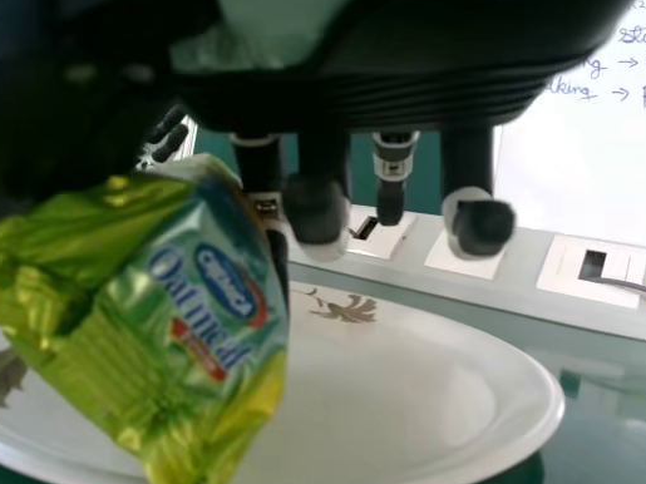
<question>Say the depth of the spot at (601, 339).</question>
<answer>37.6 cm</answer>
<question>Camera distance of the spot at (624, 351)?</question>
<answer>33.3 cm</answer>
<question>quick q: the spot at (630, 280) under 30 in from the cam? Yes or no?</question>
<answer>yes</answer>
